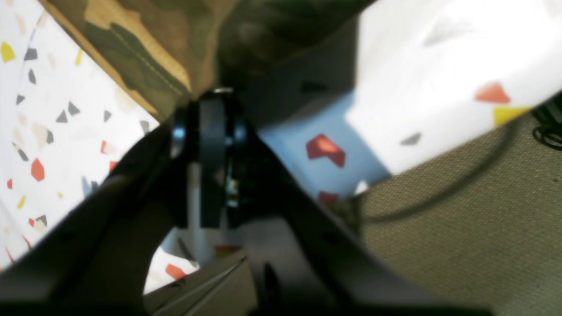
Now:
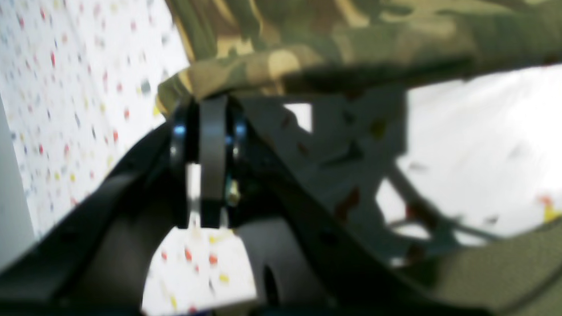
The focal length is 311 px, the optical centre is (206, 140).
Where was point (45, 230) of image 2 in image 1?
out of view
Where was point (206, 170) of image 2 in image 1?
moved
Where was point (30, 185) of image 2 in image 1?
out of view
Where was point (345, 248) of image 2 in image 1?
on the gripper
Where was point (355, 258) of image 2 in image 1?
on the gripper
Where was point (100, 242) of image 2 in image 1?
on the gripper
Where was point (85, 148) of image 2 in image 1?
out of view
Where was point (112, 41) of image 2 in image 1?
out of view
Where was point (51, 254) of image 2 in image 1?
on the gripper
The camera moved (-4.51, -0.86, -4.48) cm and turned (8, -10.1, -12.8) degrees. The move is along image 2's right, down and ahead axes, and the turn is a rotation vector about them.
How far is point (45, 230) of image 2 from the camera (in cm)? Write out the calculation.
In image 1: out of view, so can't triangulate
Depth by eye ~ 35.8 cm
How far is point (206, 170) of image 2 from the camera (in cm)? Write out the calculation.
In image 1: it moved, so can't triangulate
Depth by eye ~ 9.2 cm
